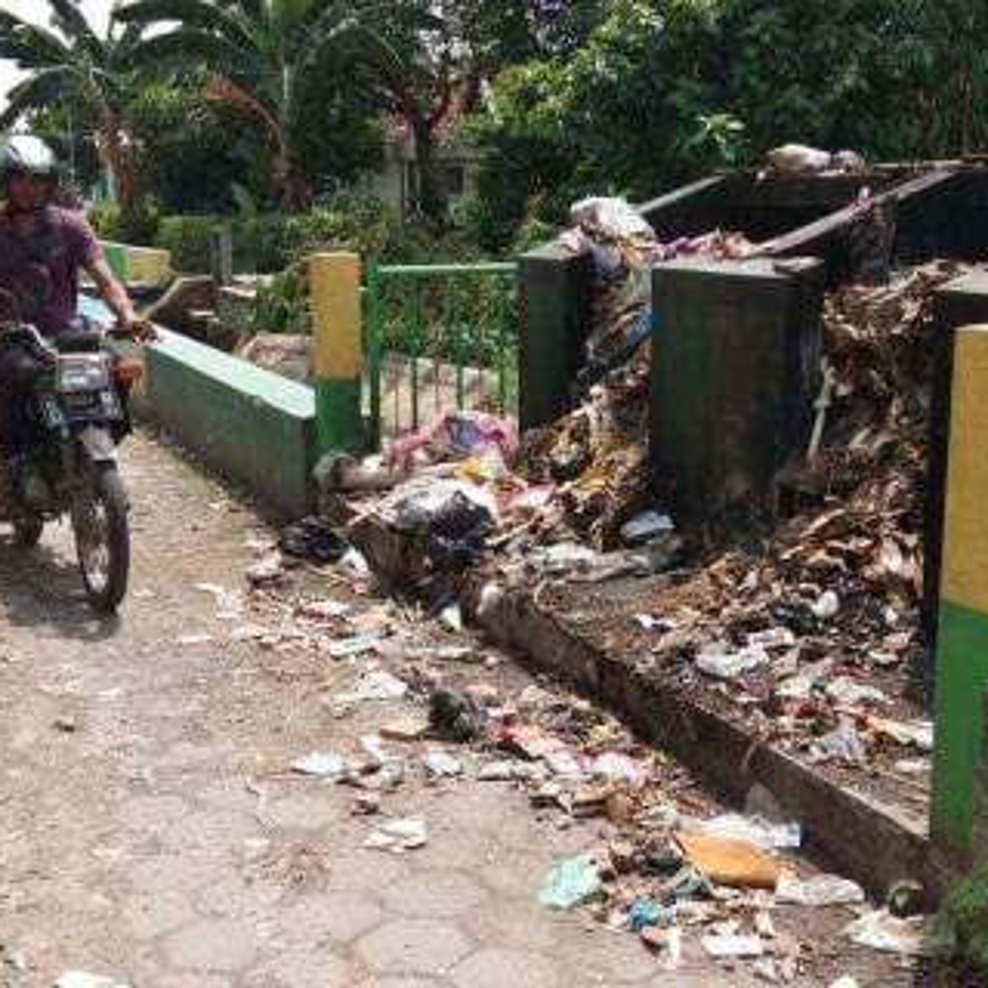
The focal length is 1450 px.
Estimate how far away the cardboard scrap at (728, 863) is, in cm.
341.2
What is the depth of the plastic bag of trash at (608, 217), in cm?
613.7
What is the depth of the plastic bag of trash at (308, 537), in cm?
636.7
